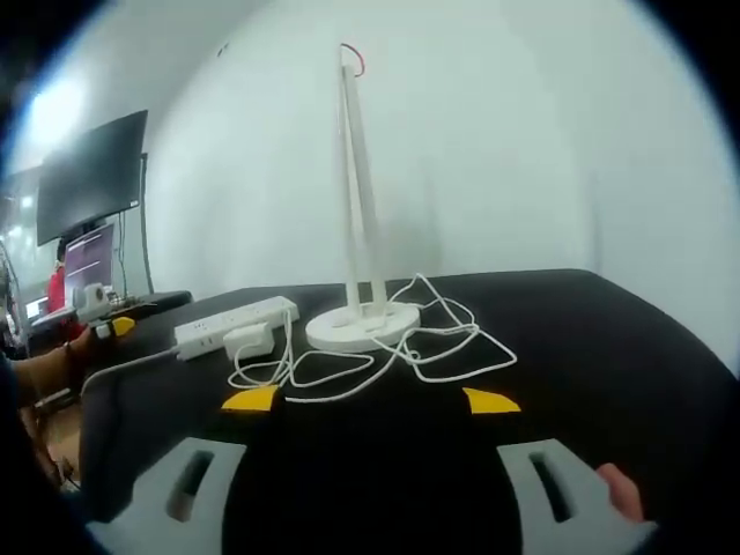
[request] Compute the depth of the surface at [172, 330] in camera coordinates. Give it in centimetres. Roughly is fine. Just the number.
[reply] 37
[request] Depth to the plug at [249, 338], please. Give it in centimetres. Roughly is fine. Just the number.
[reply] 24
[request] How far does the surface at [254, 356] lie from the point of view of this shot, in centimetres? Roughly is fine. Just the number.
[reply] 24
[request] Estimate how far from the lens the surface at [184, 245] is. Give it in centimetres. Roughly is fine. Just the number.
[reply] 119
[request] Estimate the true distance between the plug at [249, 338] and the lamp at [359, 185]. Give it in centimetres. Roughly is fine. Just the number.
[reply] 22
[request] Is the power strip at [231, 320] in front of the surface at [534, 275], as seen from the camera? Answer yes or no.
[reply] yes
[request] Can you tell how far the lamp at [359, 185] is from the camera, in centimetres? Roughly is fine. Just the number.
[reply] 29
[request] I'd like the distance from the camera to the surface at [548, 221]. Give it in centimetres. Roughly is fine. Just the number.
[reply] 44
